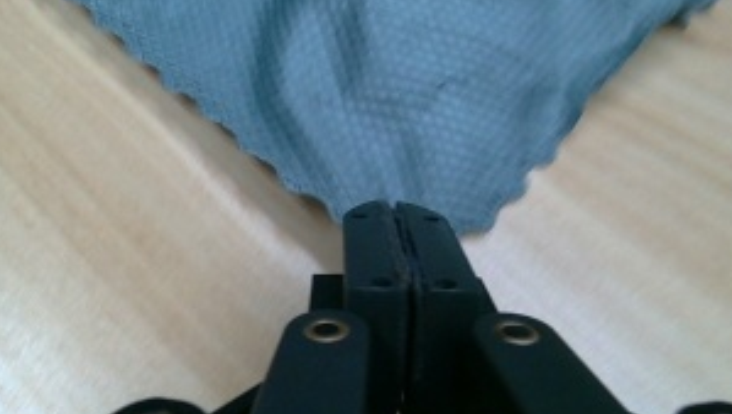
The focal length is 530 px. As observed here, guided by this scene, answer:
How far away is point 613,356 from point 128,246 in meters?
0.109

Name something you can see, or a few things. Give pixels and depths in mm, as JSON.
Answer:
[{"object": "cloth", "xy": [405, 47], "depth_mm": 135}]

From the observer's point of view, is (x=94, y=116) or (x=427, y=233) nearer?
(x=427, y=233)

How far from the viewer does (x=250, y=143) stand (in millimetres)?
126

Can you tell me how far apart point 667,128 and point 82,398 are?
157 mm

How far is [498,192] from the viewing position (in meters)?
0.127

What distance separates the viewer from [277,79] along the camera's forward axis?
0.455ft

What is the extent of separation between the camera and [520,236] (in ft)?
0.418

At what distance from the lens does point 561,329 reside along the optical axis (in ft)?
0.387

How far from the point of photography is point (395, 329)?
0.077 m

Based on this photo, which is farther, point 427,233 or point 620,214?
point 620,214

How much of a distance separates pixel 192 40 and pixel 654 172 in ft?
0.416

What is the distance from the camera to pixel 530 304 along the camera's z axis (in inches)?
4.71

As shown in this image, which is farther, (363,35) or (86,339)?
(363,35)

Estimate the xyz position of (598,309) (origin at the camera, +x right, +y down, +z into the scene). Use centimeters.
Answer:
(5.2, 2.3, 12.1)

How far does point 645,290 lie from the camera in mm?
125

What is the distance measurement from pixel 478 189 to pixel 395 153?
0.020 meters

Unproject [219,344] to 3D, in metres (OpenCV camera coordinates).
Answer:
(-0.030, 0.028, 0.107)
